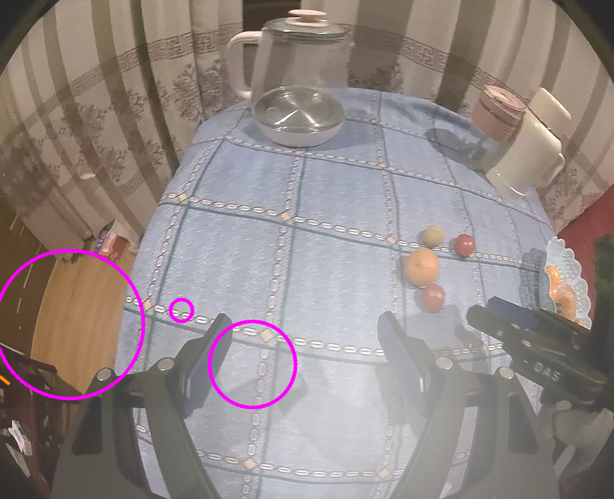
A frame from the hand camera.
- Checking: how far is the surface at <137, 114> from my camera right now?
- 397 mm
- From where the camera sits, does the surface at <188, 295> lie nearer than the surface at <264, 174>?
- yes
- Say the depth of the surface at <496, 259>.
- 266 mm
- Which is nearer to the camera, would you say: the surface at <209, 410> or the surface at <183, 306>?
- the surface at <209, 410>
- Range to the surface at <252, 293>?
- 223 mm
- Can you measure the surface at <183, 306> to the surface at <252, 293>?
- 72 mm
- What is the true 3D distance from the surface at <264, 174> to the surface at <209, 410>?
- 279 mm
